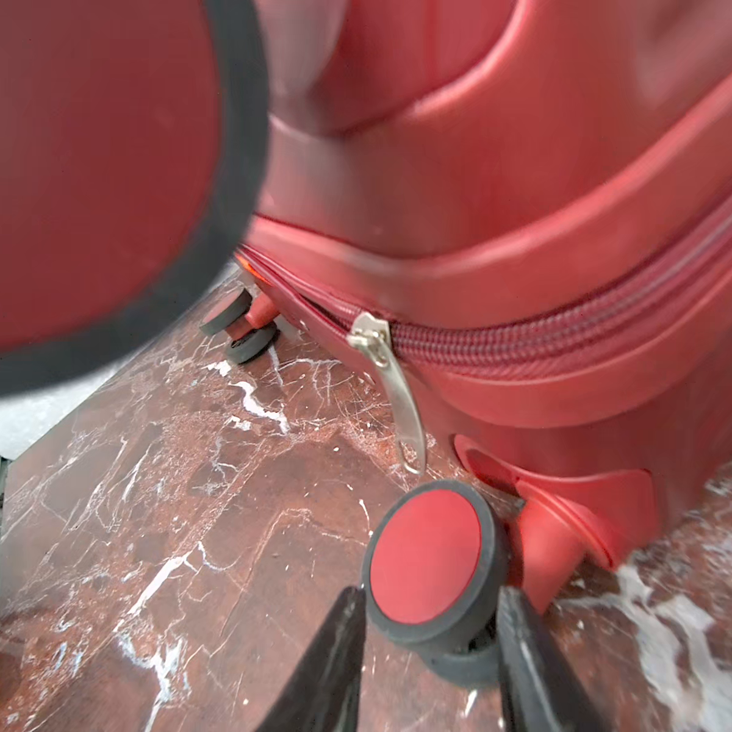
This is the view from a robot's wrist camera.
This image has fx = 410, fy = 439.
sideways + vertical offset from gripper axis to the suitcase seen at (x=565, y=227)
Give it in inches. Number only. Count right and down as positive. [+0.9, -3.0]
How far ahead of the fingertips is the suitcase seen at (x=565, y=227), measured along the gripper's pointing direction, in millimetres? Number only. 7
